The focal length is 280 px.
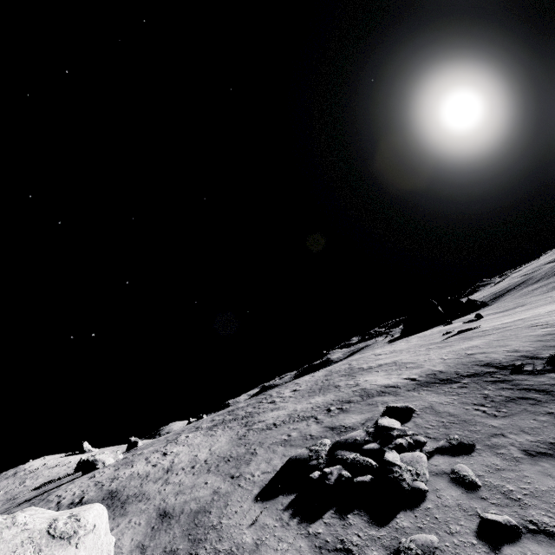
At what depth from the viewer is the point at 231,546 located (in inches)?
298

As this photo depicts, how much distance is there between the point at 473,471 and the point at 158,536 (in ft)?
32.9

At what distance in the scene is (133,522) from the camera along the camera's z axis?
10.3 meters

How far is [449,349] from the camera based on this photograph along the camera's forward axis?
2262 cm

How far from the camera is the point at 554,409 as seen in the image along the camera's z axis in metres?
9.98

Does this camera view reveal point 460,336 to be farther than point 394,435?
Yes

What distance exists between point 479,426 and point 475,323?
42050mm

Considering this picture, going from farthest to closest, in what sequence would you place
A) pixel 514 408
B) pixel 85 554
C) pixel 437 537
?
pixel 514 408, pixel 85 554, pixel 437 537

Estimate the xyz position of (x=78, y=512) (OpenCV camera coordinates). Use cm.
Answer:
(-533, 628, 743)

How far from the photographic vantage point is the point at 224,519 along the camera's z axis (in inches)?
345

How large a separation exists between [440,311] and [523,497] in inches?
2792

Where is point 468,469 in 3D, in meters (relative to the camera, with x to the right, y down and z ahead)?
(5.60, 5.63, 8.13)

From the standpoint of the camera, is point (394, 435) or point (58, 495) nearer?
point (394, 435)

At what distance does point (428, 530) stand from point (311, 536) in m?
2.89

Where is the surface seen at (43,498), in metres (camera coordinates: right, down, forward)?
(-14.65, 13.83, 17.39)

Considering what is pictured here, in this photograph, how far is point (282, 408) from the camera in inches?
892

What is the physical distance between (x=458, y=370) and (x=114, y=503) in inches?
768

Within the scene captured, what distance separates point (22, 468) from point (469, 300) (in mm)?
90106

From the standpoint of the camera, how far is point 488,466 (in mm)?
8117

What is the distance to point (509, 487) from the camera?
717cm

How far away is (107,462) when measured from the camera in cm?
2339

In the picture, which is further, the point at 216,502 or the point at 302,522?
the point at 216,502

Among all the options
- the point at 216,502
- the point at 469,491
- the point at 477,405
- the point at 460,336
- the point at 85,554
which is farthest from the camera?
the point at 460,336
